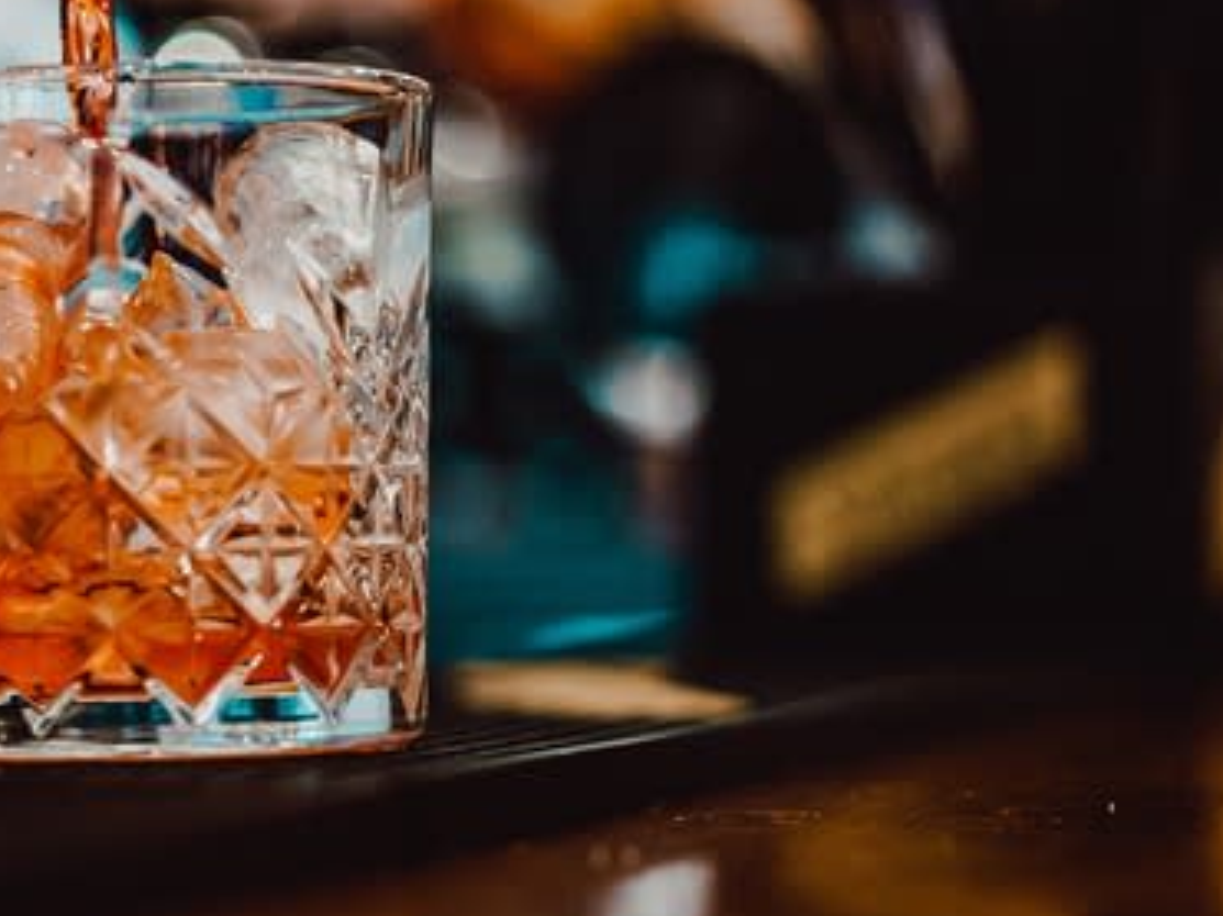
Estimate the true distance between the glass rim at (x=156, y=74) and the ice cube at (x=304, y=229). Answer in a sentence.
They're about 1.1 inches apart.

